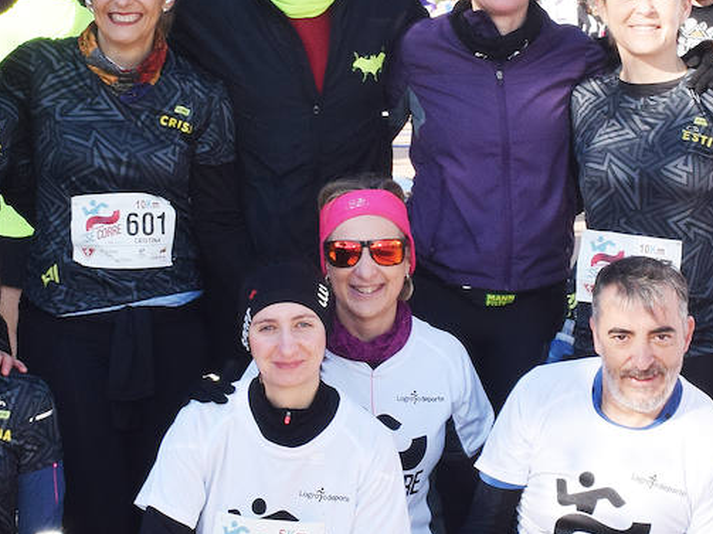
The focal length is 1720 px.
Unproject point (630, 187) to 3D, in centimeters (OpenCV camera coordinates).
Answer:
(61, -18, 386)

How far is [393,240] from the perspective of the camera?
3.70 metres

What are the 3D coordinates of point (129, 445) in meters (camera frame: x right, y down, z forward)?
(-0.52, 0.41, 3.91)

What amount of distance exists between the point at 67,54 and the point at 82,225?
402mm

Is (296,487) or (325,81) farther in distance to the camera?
(325,81)

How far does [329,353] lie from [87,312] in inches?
21.7

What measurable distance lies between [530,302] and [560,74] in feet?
1.76

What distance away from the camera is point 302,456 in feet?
11.3

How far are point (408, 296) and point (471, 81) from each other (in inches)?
21.3

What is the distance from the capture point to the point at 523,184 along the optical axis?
398 cm

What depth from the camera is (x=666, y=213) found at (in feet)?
12.7

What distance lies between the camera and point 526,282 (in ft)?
13.2

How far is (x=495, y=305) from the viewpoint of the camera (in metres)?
4.06

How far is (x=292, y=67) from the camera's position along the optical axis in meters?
4.03

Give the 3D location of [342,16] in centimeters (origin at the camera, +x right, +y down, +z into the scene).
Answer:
(-3, -59, 408)

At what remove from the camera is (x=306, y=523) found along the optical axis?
3.43 metres

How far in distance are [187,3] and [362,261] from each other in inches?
33.7

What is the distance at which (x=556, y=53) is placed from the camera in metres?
4.04

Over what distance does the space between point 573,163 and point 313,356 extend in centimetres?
95
